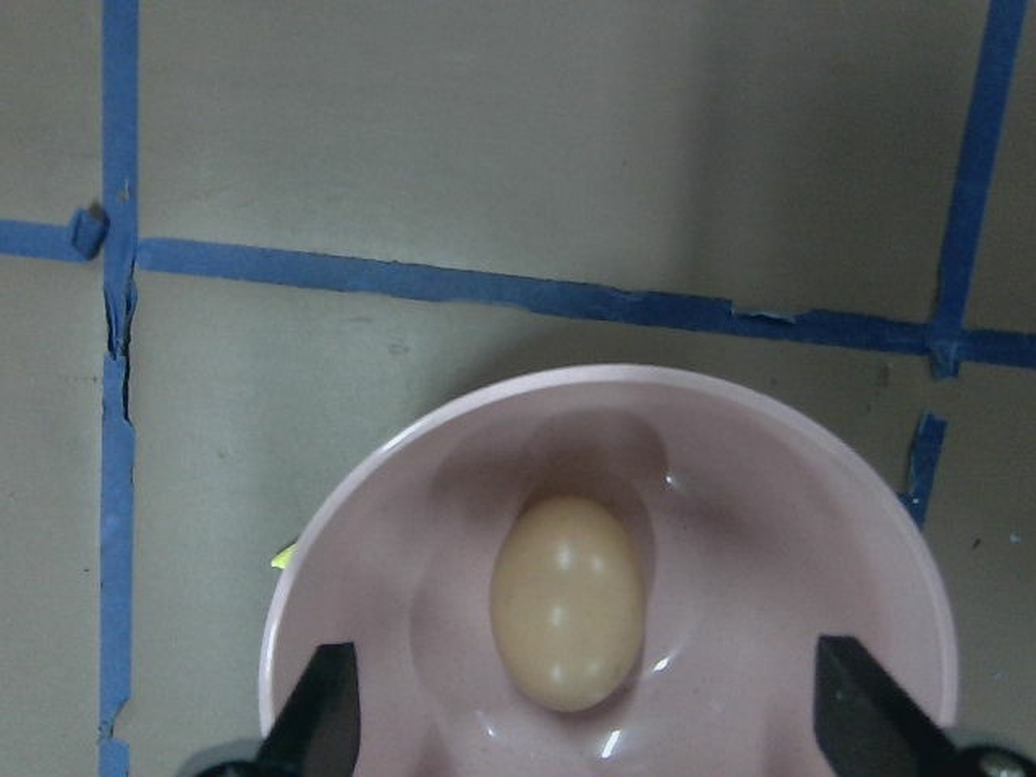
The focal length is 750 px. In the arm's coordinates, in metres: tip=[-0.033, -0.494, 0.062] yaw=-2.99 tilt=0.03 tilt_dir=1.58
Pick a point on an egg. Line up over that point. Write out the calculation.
Egg: at (567, 590)
Where the gripper would land: (572, 597)
Error right in the image ≈ -0.001 m
Error up in the image ≈ 0.002 m
Image right, in the arm's axes = (cos(yaw), sin(yaw)) = (cos(-2.99), sin(-2.99)) = (-0.989, -0.151)
Image up, in the arm's axes = (-sin(yaw), cos(yaw)) = (0.151, -0.989)
Move = error right · image right + error up · image up = -0.001 · (-0.989, -0.151) + 0.002 · (0.151, -0.989) = (0.001, -0.002) m
Goal = tip + move = (-0.033, -0.494) + (0.001, -0.002) = (-0.032, -0.496) m
Length of the move = √(0.001² + (-0.002)²) = 0.002 m
Lined up before moving (within 0.02 m)? 0.002 < 0.02, so yes
